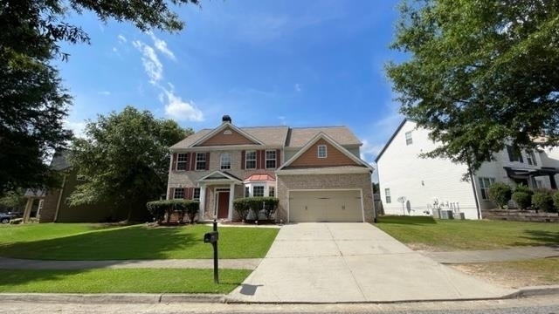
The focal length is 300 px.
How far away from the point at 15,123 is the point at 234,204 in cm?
1373

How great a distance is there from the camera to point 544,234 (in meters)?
14.0

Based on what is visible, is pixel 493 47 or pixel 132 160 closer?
pixel 493 47

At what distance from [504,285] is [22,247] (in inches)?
811

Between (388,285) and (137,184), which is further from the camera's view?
(137,184)

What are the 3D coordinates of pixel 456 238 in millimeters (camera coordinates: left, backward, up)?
(-7643, -12766, -3529)

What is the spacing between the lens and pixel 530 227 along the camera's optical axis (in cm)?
1675

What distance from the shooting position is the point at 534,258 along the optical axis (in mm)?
9195

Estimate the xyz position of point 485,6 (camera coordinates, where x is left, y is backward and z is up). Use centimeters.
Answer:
(-673, -966, 493)

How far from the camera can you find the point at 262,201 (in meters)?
19.2

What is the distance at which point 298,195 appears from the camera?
20.1 m

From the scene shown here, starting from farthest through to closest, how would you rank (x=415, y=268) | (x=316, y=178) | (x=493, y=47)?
(x=316, y=178)
(x=493, y=47)
(x=415, y=268)

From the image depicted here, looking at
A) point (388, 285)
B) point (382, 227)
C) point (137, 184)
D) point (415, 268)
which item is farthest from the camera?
point (137, 184)

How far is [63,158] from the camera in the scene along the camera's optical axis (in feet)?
116

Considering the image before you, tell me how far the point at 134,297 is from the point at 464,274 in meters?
7.90

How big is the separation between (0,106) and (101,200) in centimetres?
1229

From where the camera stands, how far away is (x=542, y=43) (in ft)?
29.5

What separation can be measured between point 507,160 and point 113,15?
3047 centimetres

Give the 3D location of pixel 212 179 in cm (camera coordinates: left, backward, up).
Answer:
(494, -2186, -165)

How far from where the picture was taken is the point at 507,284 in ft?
21.6

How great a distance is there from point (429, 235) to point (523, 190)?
13.4m

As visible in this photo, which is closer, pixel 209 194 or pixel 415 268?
pixel 415 268

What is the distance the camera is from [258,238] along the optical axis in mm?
13422
